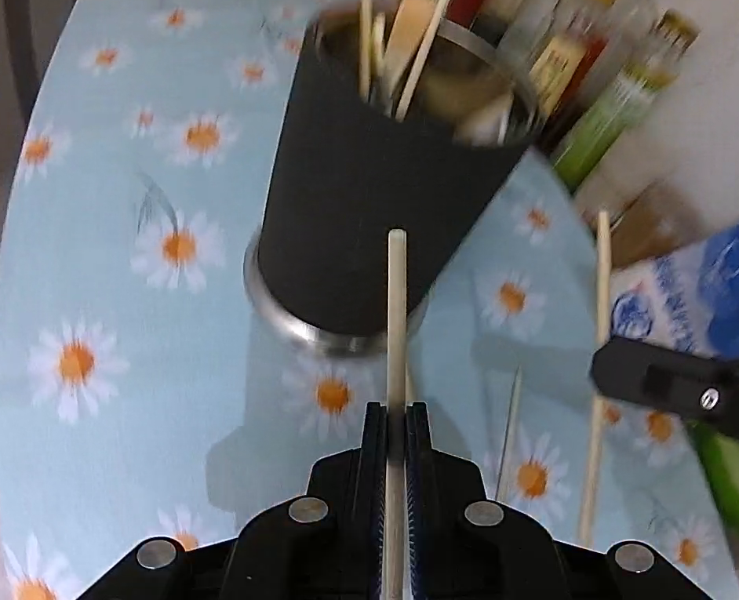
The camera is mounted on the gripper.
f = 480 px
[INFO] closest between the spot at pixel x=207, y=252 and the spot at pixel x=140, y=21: the spot at pixel x=207, y=252
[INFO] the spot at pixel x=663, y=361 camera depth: 12.9 centimeters
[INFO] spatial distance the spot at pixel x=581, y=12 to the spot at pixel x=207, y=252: 35.7 centimeters
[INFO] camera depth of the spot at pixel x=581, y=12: 33.3 centimeters
